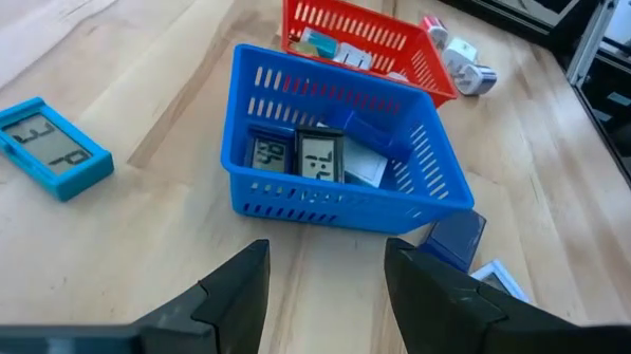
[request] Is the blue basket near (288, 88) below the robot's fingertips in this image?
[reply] No.
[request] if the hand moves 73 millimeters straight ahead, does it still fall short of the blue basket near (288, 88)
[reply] yes
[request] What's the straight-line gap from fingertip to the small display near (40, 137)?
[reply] Around 0.187 meters, I'd say.
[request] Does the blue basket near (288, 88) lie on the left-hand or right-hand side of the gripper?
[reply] Left, as far as I can tell.
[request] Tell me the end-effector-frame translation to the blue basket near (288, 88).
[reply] Shift 0.019 meters to the left, 0.041 meters up and 0.171 meters forward.
